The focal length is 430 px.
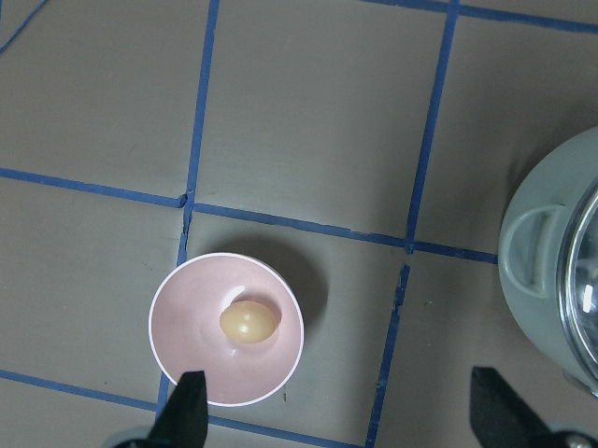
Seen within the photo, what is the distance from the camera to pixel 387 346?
46.5 centimetres

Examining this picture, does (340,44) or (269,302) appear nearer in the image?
(340,44)

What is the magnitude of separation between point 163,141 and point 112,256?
141mm

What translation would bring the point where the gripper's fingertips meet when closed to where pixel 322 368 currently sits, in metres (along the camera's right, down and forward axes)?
(0.010, 0.101, 0.314)

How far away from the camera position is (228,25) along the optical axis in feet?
1.45

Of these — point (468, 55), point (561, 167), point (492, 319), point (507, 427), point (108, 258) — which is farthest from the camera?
point (108, 258)

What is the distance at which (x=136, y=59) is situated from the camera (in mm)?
453

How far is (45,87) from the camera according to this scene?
0.47m

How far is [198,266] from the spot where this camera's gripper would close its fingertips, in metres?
0.28

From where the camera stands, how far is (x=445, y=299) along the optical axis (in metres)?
0.45

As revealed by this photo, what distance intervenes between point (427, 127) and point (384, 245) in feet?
0.42

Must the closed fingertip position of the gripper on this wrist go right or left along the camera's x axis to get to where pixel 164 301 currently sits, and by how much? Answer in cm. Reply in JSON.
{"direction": "left", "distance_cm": 14.7}

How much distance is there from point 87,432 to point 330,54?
0.51 m

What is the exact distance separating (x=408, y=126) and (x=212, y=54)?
8.44 inches

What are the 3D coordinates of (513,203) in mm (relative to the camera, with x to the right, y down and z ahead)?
(201, -19, 414)

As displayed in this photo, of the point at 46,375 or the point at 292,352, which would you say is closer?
the point at 292,352

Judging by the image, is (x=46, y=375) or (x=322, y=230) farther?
(x=46, y=375)

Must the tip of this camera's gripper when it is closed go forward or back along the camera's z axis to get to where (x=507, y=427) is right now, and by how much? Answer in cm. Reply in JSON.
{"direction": "back", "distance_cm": 4.2}

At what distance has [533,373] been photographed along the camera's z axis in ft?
1.49

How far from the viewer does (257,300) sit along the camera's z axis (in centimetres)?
46.7

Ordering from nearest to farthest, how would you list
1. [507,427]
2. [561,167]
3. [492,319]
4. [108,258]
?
[507,427] → [561,167] → [492,319] → [108,258]

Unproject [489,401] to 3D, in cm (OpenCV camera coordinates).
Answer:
(5.7, 5.4, 13.1)

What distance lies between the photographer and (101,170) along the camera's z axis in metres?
0.47

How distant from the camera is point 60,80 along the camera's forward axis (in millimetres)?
462

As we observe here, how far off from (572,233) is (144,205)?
401mm

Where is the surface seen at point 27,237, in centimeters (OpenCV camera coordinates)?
(-31.1, 1.6, 48.6)

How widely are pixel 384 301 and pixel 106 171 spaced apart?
0.33 meters
